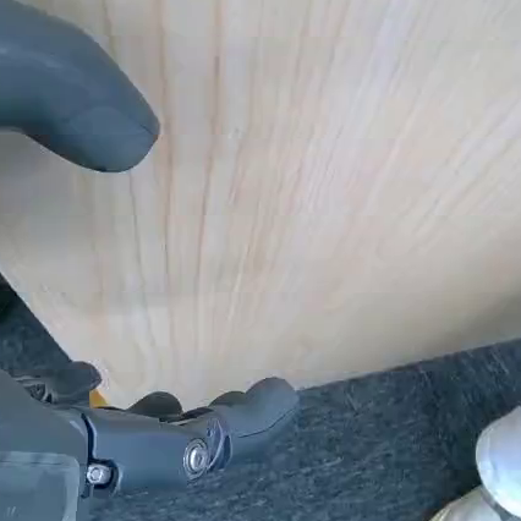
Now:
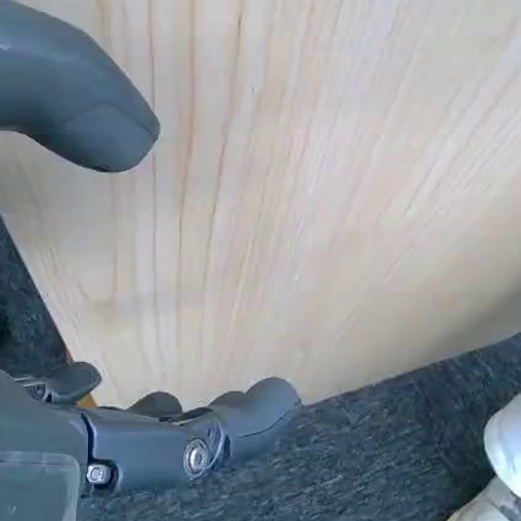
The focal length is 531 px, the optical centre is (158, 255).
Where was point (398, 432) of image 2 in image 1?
[401, 421]
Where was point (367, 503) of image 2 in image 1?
[363, 487]
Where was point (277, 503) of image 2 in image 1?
[273, 480]
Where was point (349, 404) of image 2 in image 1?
[355, 389]
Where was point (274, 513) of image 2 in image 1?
[270, 489]
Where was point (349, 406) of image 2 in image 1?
[354, 392]
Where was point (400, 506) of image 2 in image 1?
[396, 493]
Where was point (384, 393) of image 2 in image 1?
[392, 381]
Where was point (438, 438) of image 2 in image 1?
[442, 430]
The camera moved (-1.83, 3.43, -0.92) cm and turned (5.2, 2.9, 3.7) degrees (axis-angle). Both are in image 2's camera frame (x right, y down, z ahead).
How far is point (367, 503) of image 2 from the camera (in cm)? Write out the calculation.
Match in image 1: (363, 487)
Lens distortion: small
Without the rotation = (363, 487) rotated by (-5.2, -2.9, -3.7) degrees = (357, 528)
Disparity in y = 528 - 503 = 25 px
Pixels from centre = 528 - 255 = 273 px
Depth = (focal length · move down - pixels from centre · move ahead) / disparity = (531 · 3.43 - 273 · (-0.92)) / 25 = (1821.33 - (-251.16)) / 25 = 2072.49 / 25 = 82.9 cm
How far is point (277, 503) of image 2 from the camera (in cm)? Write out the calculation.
Match in image 1: (273, 480)
Lens distortion: small
Without the rotation = (273, 480) rotated by (-5.2, -2.9, -3.7) degrees = (266, 529)
Disparity in y = 529 - 503 = 26 px
Pixels from centre = 529 - 255 = 274 px
Depth = (focal length · move down - pixels from centre · move ahead) / disparity = (531 · 3.43 - 274 · (-0.92)) / 26 = (1821.33 - (-252.08)) / 26 = 2073.41 / 26 = 79.7 cm
